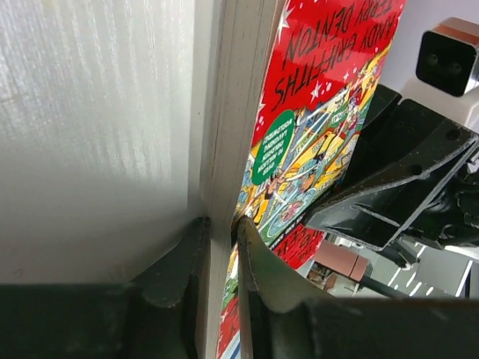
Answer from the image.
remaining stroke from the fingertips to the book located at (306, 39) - 30 mm.
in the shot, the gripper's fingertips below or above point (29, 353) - Above.
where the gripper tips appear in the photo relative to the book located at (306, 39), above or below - Below.
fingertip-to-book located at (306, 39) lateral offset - 28 mm to the right.
